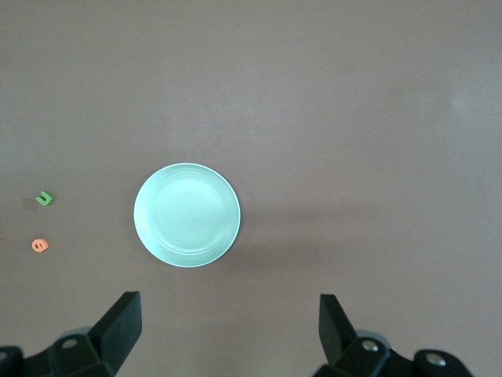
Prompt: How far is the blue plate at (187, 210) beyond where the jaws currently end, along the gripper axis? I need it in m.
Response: 0.423 m.

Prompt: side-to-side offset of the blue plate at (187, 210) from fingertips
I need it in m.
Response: 0.112 m to the left.

